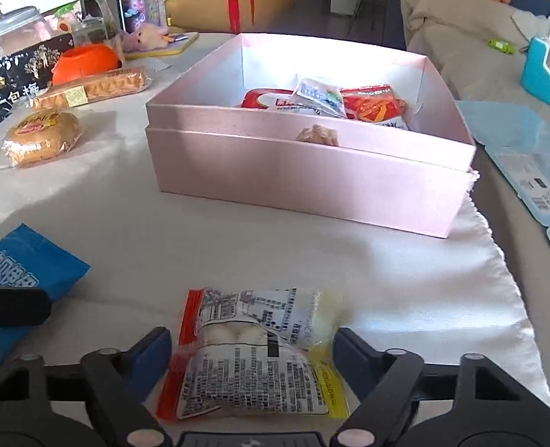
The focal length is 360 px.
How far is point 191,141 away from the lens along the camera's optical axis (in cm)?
21.0

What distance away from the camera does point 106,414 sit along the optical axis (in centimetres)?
5.7

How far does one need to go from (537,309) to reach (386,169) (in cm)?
25.1

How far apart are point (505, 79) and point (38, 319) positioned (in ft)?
3.508

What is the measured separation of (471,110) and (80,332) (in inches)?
28.95

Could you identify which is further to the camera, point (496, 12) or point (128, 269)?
point (496, 12)

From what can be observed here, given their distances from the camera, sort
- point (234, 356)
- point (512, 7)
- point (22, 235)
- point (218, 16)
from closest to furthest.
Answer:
point (234, 356)
point (22, 235)
point (512, 7)
point (218, 16)

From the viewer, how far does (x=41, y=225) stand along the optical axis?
21.8cm

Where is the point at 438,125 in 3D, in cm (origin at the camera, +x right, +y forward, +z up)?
(12.7, 24.8, 7.7)

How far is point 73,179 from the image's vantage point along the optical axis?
0.848 feet

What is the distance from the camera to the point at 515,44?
1.158 meters

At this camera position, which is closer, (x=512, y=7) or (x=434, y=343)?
(x=434, y=343)

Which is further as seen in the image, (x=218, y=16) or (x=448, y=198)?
(x=218, y=16)

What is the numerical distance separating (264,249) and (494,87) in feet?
2.730

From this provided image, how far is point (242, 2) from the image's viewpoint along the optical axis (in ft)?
5.054

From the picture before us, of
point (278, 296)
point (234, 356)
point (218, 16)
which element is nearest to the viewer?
point (234, 356)

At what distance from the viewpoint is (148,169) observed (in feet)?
0.871

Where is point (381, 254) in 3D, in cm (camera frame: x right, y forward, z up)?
(6.2, 20.2, -1.8)

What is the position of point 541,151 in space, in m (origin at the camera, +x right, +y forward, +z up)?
(0.469, 0.488, 0.135)

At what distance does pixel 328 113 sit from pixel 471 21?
147.9cm

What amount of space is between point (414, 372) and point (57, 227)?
23.5 cm

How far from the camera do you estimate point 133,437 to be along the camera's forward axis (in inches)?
2.02

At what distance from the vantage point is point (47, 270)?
0.536ft
